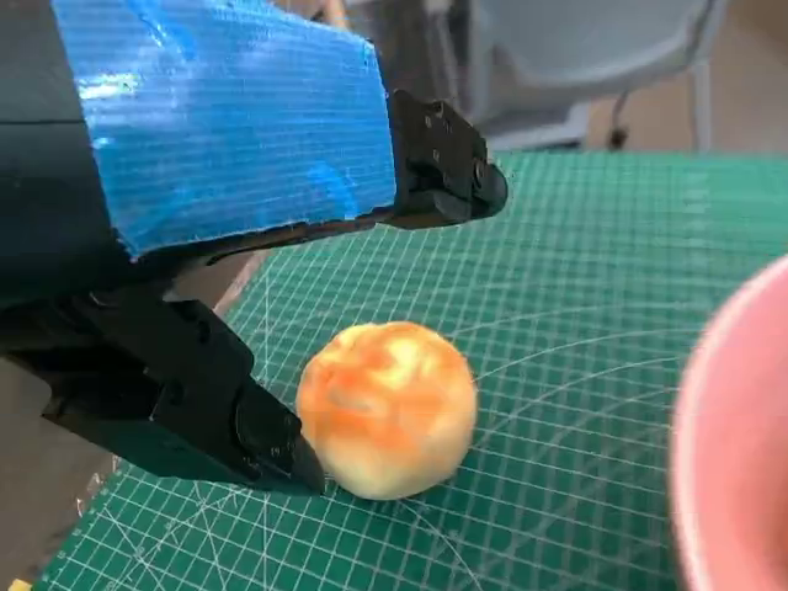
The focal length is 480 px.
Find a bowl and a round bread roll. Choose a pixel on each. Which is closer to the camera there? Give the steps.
Bowl: at (729, 437), depth: about 13.0 cm
Round bread roll: at (387, 397), depth: about 18.8 cm
Comparison: 13.0 < 18.8
Closer to the camera: bowl
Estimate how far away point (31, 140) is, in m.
0.05
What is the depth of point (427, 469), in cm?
18.7
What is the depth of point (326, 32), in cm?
7.0
